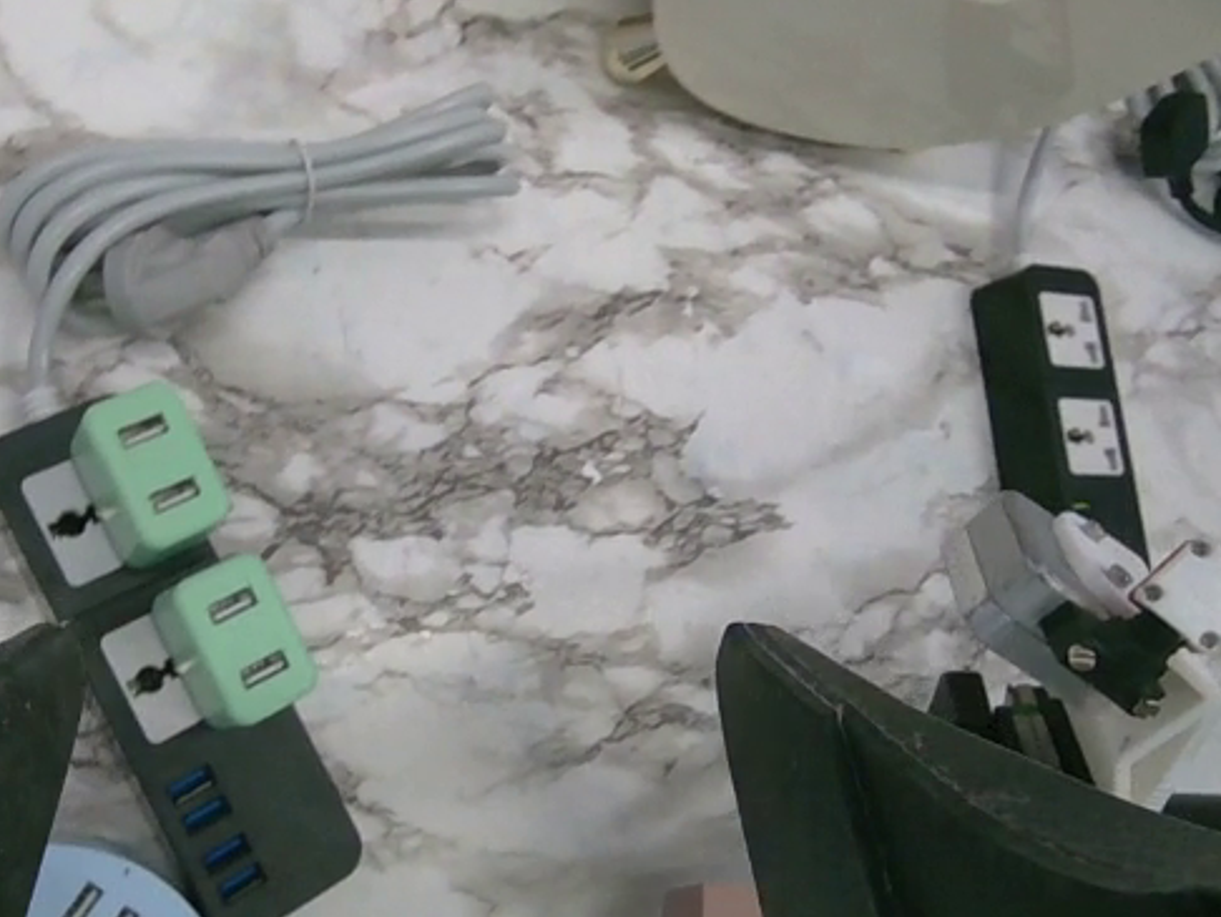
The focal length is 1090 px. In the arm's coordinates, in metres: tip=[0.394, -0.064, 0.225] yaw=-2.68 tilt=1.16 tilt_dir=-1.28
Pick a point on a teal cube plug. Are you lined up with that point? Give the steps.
Teal cube plug: at (229, 631)
Where the gripper would land if lowered vertically: (219, 720)
Error right in the image ≈ 0.000 m
Error up in the image ≈ 0.021 m
Image right, in the arm's axes = (cos(yaw), sin(yaw)) = (cos(-2.68), sin(-2.68)) = (-0.895, -0.445)
Image up, in the arm's axes = (-sin(yaw), cos(yaw)) = (0.445, -0.895)
Move = error right × image right + error up × image up = 0.000 × (-0.895, -0.445) + 0.021 × (0.445, -0.895) = (0.009, -0.019) m
Goal = tip + move = (0.394, -0.064) + (0.009, -0.019) = (0.403, -0.083) m
Distance to move = √(0.009² + (-0.019)²) = 0.021 m
Lined up (within 0.02 m)? 0.021 ≥ 0.02, so no
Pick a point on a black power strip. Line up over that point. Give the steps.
Black power strip: at (1063, 461)
Where the gripper would land if lowered vertically: (219, 720)
Error right in the image ≈ 0.362 m
Error up in the image ≈ 0.121 m
Image right, in the arm's axes = (cos(yaw), sin(yaw)) = (cos(-2.68), sin(-2.68)) = (-0.895, -0.445)
Image up, in the arm's axes = (-sin(yaw), cos(yaw)) = (0.445, -0.895)
Move = error right × image right + error up × image up = 0.362 × (-0.895, -0.445) + 0.121 × (0.445, -0.895) = (-0.270, -0.269) m
Goal = tip + move = (0.394, -0.064) + (-0.270, -0.269) = (0.124, -0.333) m
Distance to move = √((-0.270)² + (-0.269)²) = 0.381 m
Lined up before moving (within 0.02 m)? 0.381 ≥ 0.02, so no
